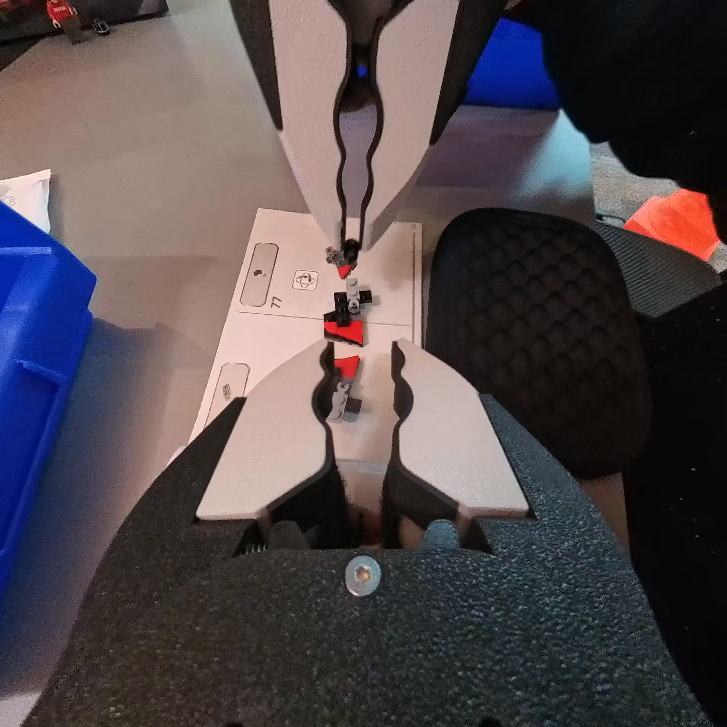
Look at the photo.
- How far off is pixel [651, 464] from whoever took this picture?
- around 6.4 in
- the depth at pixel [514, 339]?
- around 7.1 in
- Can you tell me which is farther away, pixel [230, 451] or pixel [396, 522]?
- pixel [396, 522]
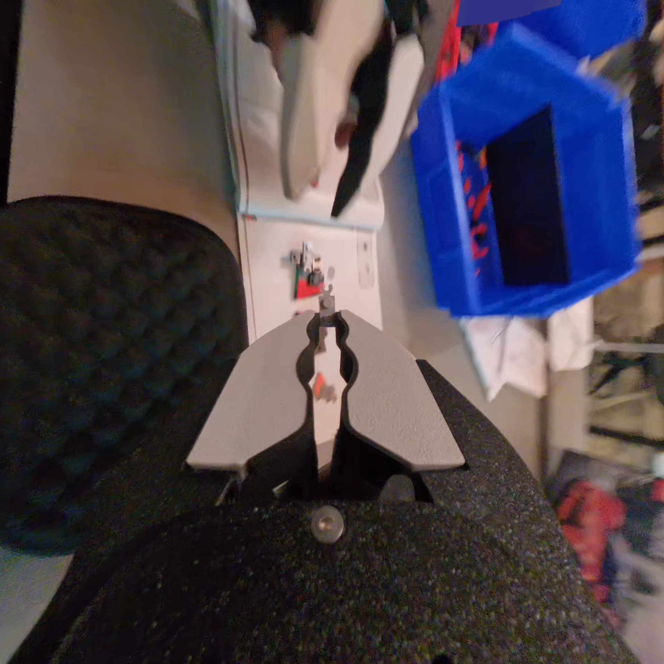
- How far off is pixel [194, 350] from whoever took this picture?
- around 6.5 in
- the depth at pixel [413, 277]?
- around 11.4 in
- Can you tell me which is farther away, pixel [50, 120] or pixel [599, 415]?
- pixel [599, 415]
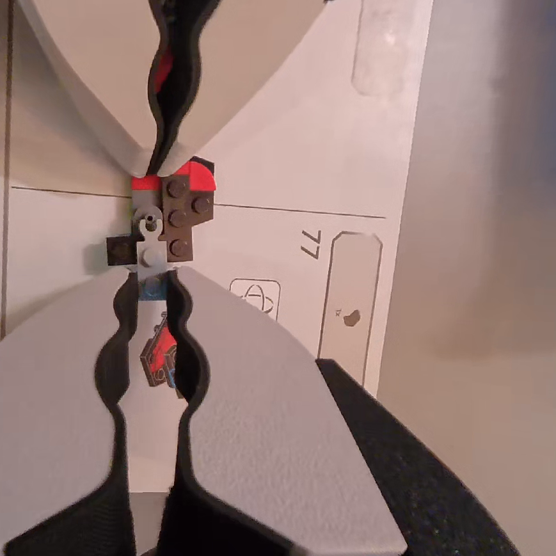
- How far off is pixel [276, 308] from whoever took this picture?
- around 6.6 in
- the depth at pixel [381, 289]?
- around 7.1 in
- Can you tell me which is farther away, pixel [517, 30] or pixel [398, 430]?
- pixel [517, 30]
